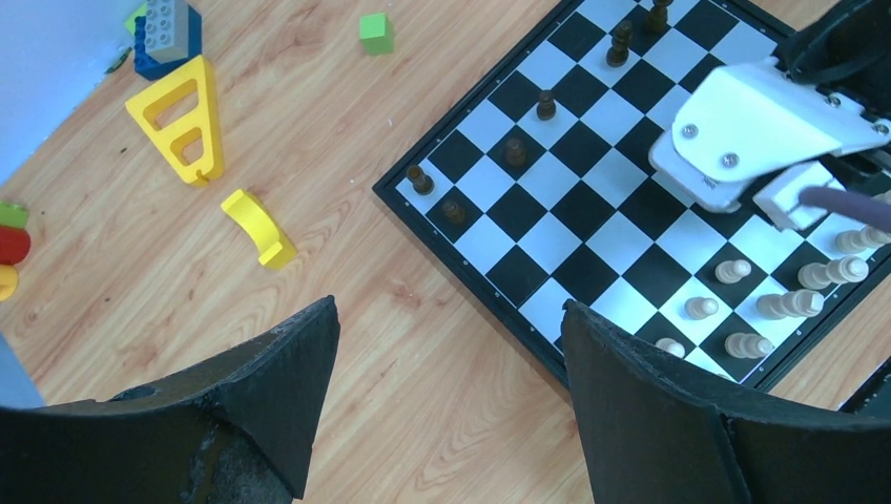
Q: left/right distance from the fingertips to the board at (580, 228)
A rough figure will do. Tell me briefly.
A: Best guess: 10cm to the right.
Q: How far is the board beyond where the jaws currently end, along the gripper axis? A rough figure will do. Tell me briefly.
A: 15cm along the approach axis.
